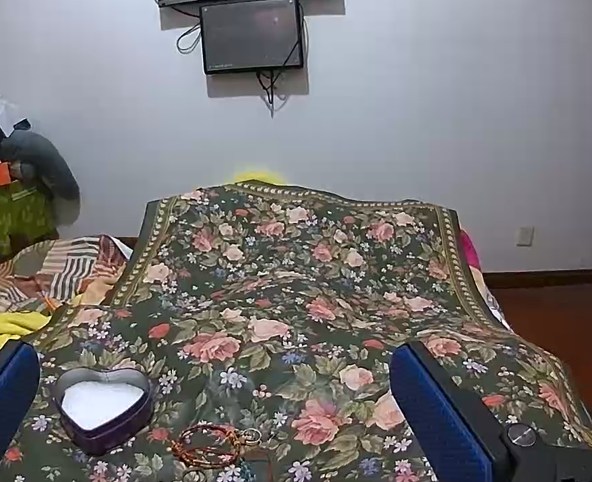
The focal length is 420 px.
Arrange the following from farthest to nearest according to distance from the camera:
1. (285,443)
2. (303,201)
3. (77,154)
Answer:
(77,154), (303,201), (285,443)

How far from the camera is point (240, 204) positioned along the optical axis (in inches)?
39.10

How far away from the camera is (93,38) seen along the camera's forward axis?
1.539 meters

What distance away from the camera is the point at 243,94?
1.618 metres

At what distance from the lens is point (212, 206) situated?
0.955 m

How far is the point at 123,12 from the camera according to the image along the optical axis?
150.0 centimetres

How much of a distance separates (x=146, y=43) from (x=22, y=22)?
2.352ft

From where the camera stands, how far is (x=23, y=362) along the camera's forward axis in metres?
0.087

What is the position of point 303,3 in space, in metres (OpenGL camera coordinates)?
(0.067, 0.936, -1.470)

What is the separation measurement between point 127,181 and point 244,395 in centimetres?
160.6

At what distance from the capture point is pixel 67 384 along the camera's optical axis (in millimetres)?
371

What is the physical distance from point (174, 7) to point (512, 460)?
1828mm

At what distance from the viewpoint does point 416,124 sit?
1617mm

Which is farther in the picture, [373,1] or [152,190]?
[152,190]

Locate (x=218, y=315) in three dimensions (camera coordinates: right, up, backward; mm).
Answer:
(-98, -96, -525)

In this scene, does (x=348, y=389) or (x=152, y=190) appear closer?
(x=348, y=389)

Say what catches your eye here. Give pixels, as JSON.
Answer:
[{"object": "floral bedspread", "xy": [326, 324]}]

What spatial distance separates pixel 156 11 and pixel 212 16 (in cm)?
28.5
